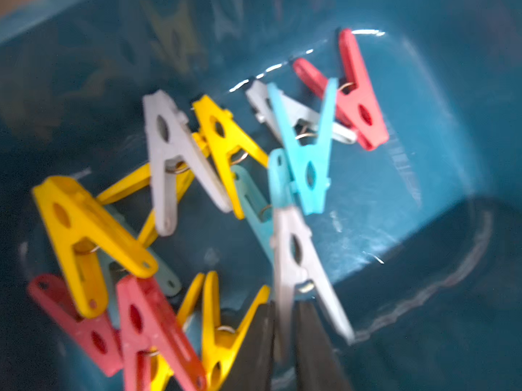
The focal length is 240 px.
(1) Suppose this picture is shown in a mirrored, selfie-style preview. Does the red clothespin at x=359, y=114 appear on the left or right side of the yellow clothespin at x=226, y=138?
Solution: left
(2) Which is nearer the right edge of the frame, the yellow clothespin at x=226, y=138 or the red clothespin at x=359, y=114?
Solution: the red clothespin
